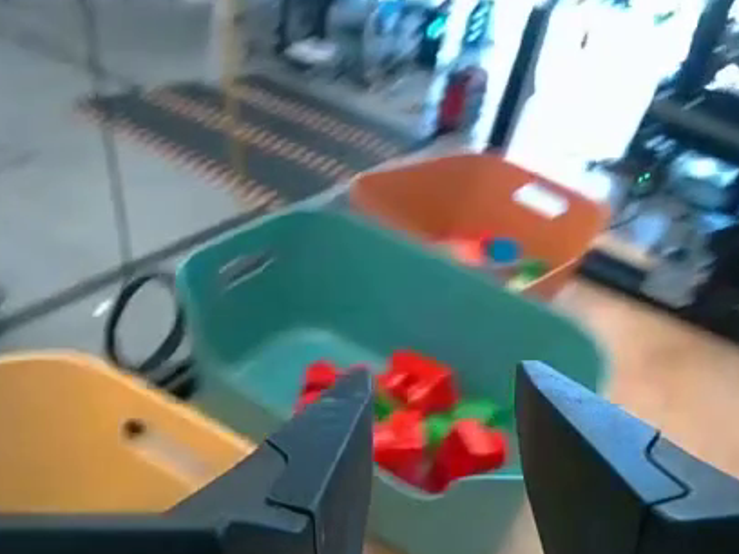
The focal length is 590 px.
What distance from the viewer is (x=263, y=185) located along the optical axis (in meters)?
2.671

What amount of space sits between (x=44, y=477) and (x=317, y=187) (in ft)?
8.192

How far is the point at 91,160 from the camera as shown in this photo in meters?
2.576

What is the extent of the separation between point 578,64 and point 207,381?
3.514m

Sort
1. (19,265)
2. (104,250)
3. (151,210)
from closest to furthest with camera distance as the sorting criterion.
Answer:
(19,265) → (104,250) → (151,210)

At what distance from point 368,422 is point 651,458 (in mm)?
40

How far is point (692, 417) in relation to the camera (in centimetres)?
54.4

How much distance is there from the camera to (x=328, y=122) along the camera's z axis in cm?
353.0

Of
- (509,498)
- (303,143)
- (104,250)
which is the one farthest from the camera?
(303,143)

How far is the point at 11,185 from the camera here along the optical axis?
2284 millimetres

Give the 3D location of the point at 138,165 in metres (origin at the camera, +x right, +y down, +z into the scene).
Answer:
(-1.009, -0.486, 2.608)

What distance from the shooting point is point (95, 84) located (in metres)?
3.346

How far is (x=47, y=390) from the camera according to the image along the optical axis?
0.297 metres

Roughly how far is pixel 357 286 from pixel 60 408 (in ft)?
0.873

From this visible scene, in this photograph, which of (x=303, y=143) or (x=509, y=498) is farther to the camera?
(x=303, y=143)

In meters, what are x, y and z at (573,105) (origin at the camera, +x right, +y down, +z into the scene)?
(1.185, -0.993, 3.415)

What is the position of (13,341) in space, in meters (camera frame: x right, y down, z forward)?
(-0.984, 0.179, 1.629)

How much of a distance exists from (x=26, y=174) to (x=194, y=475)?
248.4 cm

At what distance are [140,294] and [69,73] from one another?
217.1 centimetres

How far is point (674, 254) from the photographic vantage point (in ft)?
2.594

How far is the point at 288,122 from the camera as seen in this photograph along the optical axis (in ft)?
11.161

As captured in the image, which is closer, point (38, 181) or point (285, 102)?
point (38, 181)

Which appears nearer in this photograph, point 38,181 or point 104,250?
point 104,250
